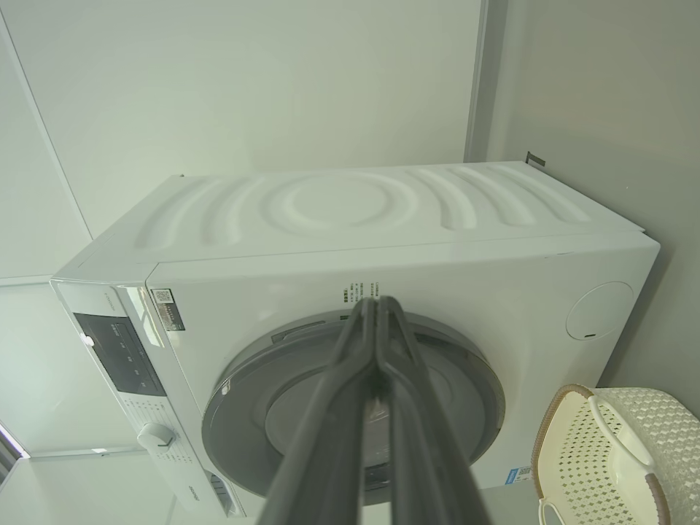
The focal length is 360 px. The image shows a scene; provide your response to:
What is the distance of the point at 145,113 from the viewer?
3.009 feet

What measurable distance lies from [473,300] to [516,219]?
0.487ft

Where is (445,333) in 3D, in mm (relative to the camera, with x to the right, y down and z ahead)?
(124, 94, 465)

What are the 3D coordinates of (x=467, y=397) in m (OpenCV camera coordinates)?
(0.174, 0.202, 0.523)

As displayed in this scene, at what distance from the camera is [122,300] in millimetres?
438

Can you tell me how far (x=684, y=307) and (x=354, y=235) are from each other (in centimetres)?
46.2

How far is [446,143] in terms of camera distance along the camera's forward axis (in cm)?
97.5

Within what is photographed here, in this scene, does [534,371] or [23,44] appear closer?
[534,371]

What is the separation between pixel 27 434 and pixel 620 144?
2053 millimetres

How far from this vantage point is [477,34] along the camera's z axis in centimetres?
85.5

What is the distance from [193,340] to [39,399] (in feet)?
4.261

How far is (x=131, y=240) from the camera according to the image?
1.661 ft

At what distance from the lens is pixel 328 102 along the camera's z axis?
0.919m

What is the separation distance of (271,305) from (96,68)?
0.814m

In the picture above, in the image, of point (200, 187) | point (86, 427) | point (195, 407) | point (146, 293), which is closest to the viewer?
point (146, 293)

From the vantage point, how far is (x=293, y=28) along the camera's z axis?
84.2 cm

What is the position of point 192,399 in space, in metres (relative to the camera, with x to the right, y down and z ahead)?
(-0.222, 0.194, 0.527)

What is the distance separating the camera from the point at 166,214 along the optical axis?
1.900 ft

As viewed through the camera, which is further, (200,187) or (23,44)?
(23,44)

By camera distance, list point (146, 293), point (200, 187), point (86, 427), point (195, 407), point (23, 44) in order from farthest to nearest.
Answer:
point (86, 427) > point (23, 44) > point (200, 187) > point (195, 407) > point (146, 293)

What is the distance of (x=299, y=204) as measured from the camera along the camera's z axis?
572 millimetres

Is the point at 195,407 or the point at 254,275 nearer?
the point at 254,275

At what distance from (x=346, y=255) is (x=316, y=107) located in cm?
62.2
